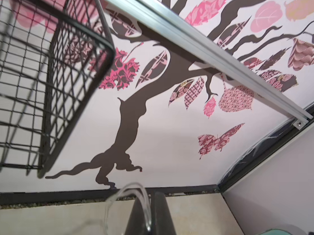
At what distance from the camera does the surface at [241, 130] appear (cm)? Approx. 68.3 centimetres
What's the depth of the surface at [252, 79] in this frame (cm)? Approx. 41.0 centimetres
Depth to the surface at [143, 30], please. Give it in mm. Approx. 272 millimetres
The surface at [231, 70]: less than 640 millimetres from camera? Yep
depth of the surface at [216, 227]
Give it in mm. Approx. 697 millimetres
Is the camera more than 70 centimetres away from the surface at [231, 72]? Nope
